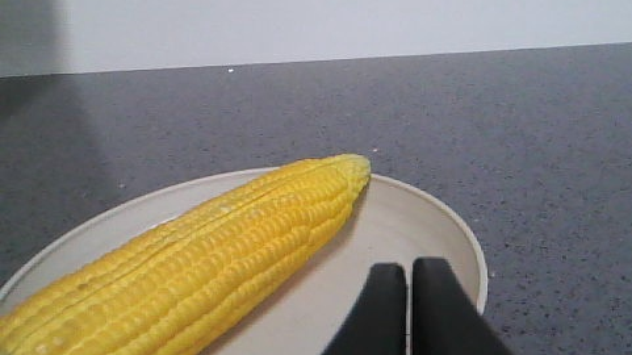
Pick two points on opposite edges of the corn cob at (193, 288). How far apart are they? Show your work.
Actual size ~ 5.1 cm
Edge pixels: (153, 227), (223, 332)
Apparent size = sqrt((223 - 153)**2 + (332 - 227)**2) = 126 px
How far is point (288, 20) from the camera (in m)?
0.638
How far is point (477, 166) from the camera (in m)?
0.402
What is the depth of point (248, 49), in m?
0.647
